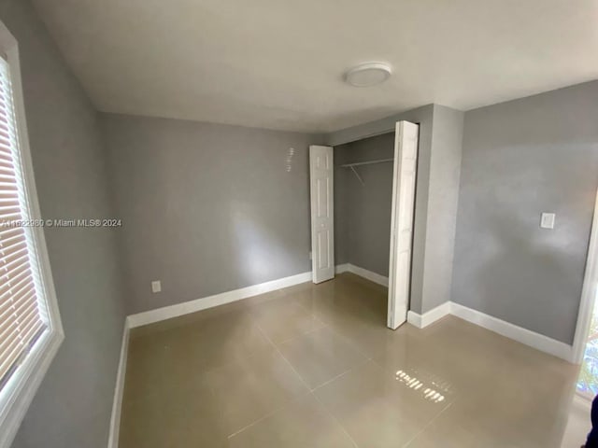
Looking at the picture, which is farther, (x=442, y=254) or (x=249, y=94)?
(x=442, y=254)

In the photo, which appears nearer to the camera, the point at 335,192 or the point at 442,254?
the point at 442,254

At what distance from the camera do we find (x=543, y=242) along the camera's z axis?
84.1 inches

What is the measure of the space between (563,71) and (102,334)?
342 centimetres

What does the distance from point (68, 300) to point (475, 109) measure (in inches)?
132

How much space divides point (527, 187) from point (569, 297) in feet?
3.15

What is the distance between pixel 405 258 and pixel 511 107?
1627mm

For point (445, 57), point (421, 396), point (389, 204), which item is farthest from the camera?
point (389, 204)

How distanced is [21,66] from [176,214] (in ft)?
6.65

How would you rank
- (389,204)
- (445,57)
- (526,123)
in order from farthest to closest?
(389,204) > (526,123) > (445,57)

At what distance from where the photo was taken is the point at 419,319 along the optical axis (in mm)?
2584

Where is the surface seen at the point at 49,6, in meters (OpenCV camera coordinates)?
(-1.01, -0.89, 1.01)

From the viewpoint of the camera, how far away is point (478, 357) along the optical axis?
2.13m

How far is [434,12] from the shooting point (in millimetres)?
1079

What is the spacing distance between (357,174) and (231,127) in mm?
1995

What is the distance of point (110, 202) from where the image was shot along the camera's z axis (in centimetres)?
243

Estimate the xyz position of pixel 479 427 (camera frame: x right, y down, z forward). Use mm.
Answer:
(1107, 1250, 1526)

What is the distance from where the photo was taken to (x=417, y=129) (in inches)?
94.3

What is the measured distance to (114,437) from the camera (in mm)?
1436

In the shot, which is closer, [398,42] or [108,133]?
[398,42]

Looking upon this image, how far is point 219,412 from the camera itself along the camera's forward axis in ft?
5.48

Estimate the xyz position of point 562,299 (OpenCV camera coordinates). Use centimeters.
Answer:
(220, 63, 207)

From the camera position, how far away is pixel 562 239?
2043 millimetres
